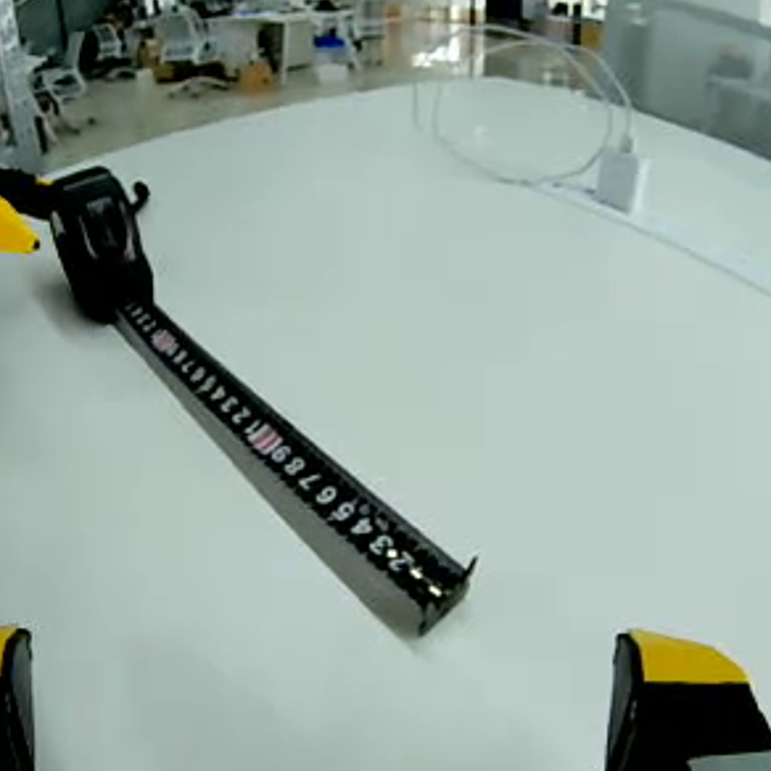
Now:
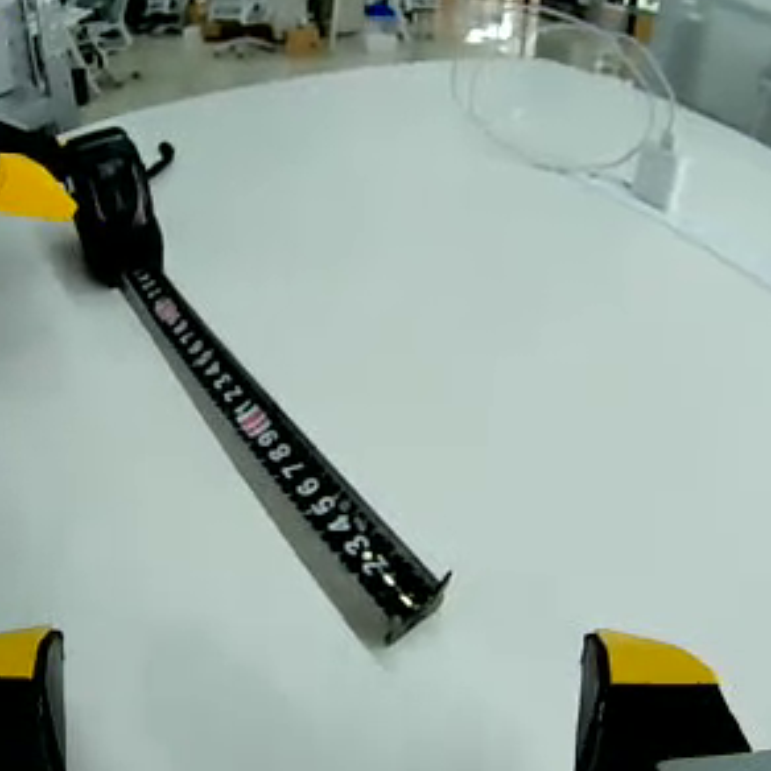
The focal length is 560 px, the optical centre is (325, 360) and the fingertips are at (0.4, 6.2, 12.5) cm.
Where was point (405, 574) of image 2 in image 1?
[431, 566]
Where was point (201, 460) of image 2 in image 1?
[212, 479]
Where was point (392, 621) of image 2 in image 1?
[426, 610]
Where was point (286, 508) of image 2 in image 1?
[307, 516]
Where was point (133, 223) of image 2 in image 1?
[123, 258]
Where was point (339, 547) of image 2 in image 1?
[364, 548]
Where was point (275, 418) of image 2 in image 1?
[287, 435]
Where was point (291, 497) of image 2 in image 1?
[311, 506]
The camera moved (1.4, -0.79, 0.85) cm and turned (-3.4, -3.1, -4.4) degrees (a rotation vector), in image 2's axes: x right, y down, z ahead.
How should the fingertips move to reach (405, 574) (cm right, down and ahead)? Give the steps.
In image 1: (431, 566)
Lens distortion: small
With the camera's turn undone = (431, 566) rotated by (3.4, 3.1, 4.4) degrees = (445, 540)
Parallax in x = 445 - 405 = 40 px
Pixels from centre = 445 - 325 = 120 px
Depth = (focal length × move right - pixels from centre × move ahead) / parallax = (560 × 1.4 - 120 × 0.85) / 40 = (784 - 102) / 40 = 682 / 40 = 17.1 cm
Right of the camera ≈ 2.6 cm
Down from the camera ≈ 6.9 cm
From the fingertips = (right, down, depth) - fingertips = (2.6, 6.9, 17.1) - (0.4, 6.2, 12.5) = (2.2, 0.7, 4.6) cm
Would the fingertips close on that exact spot? no
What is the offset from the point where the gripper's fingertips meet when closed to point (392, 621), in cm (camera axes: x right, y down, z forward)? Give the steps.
In image 1: (426, 610)
Lens distortion: large, but it has little effect on this depth
With the camera's turn undone = (426, 610) rotated by (3.4, 3.1, 4.4) degrees = (437, 581)
Parallax in x = 437 - 392 = 45 px
Pixels from centre = 437 - 325 = 112 px
Depth = (focal length × move right - pixels from centre × move ahead) / parallax = (560 × 1.4 - 112 × 0.85) / 45 = (784 - 95.2) / 45 = 688.8 / 45 = 15.3 cm
Right of the camera ≈ 2.0 cm
Down from the camera ≈ 7.8 cm
From the fingertips = (right, down, depth) - fingertips = (2.0, 7.8, 15.3) - (0.4, 6.2, 12.5) = (1.6, 1.6, 2.8) cm
Would the fingertips close on that exact spot? no
